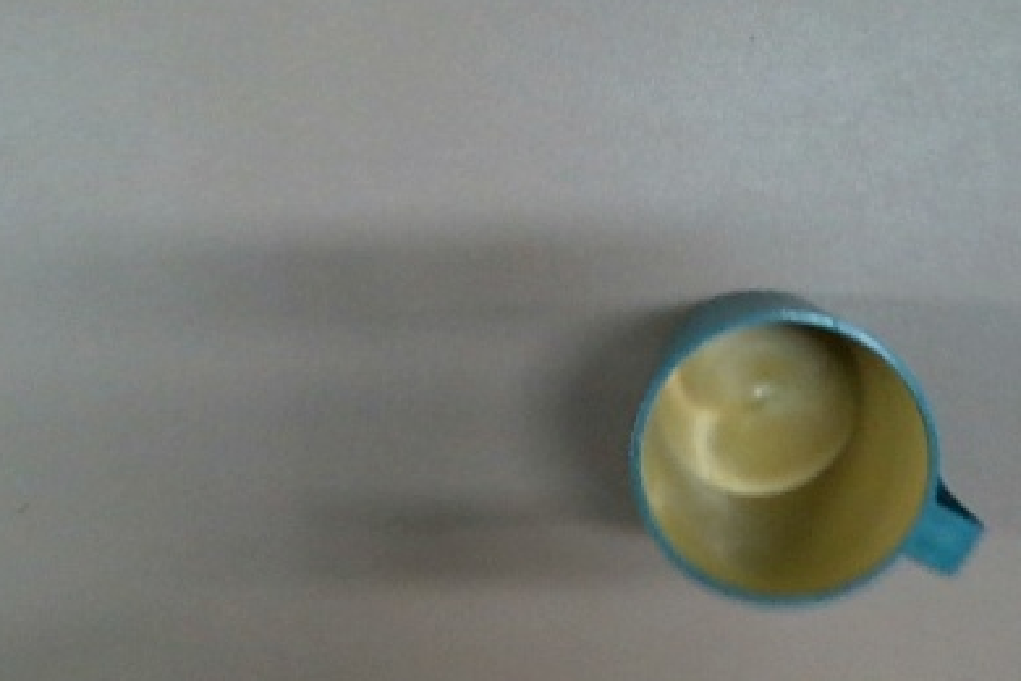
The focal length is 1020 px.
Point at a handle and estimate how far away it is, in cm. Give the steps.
Pixel: (943, 538)
Opposite edges: (928, 565), (962, 506)
Size in pixels = sqrt((962 - 928)^2 + (565 - 506)^2) = 68 px
Physical size: about 2.1 cm
Distance = focal length * physical size / size in pixels = 1020 * 2.1 / 68 = 31.5 cm
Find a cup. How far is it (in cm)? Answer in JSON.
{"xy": [786, 446], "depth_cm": 36.2}
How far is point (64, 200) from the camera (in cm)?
35.5
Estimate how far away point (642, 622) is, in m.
0.384
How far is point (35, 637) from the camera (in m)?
0.403
